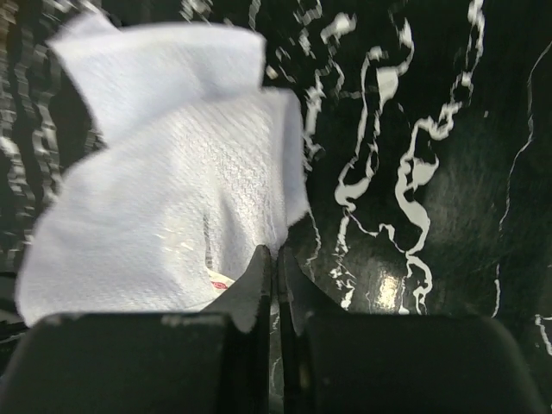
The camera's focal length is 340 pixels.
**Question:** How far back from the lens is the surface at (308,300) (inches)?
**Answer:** Around 3.4 in.

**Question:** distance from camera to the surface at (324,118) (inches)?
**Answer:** Around 9.2 in.

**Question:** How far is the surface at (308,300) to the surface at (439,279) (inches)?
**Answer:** Around 6.8 in.

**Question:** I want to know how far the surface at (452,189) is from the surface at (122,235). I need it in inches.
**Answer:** Around 9.1 in.

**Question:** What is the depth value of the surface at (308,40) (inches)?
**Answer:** Around 9.0 in.

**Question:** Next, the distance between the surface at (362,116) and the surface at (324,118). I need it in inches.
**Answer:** Around 1.0 in.

